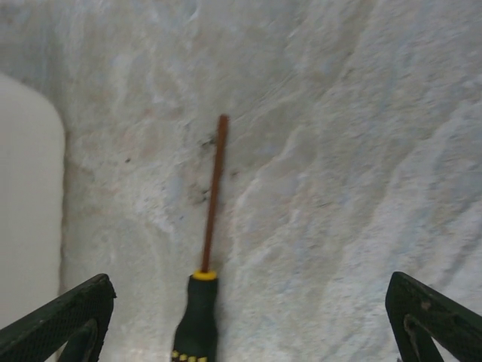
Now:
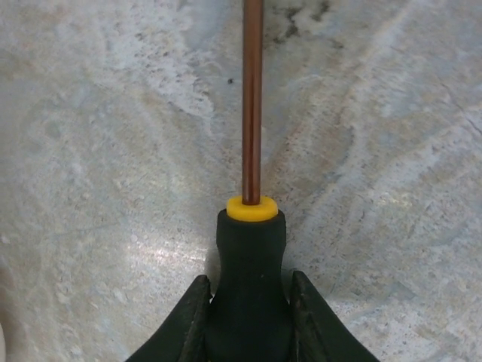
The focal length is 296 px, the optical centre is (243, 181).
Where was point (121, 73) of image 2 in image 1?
[137, 214]
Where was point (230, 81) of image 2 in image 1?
[181, 217]
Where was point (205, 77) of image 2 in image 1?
[171, 216]
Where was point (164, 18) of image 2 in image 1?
[156, 193]
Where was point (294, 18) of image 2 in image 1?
[205, 194]
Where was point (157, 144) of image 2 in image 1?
[150, 245]
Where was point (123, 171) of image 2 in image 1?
[132, 258]
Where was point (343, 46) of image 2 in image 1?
[225, 204]
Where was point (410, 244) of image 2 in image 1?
[266, 293]
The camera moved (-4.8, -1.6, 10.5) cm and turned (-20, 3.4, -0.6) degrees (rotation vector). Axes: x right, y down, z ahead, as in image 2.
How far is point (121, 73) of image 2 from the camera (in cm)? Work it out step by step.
Same point in image 1: (137, 214)
Lens distortion: small
Without the rotation = (137, 214) rotated by (20, -3.4, 0.6) degrees = (114, 107)
Disparity in y = 107 - 73 = 34 px
Pixels from centre = 107 - 181 = -74 px
Depth = (focal length * move down - pixels from centre * move ahead) / disparity = (296 * (-1.6) - (-74) * 10.5) / 34 = (-473.6 - (-777)) / 34 = 303.4 / 34 = 8.9 cm
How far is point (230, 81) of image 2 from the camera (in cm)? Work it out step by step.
Same point in image 1: (181, 217)
Lens distortion: small
Without the rotation = (181, 217) rotated by (20, -3.4, 0.6) degrees = (161, 111)
Disparity in x = 161 - 230 = -69 px
Pixels from centre = 161 - 243 = -82 px
Depth = (focal length * move right - pixels from centre * move ahead) / disparity = (296 * (-4.8) - (-82) * 10.5) / (-69) = (-1420.8 - (-861)) / (-69) = -559.8 / (-69) = 8.1 cm
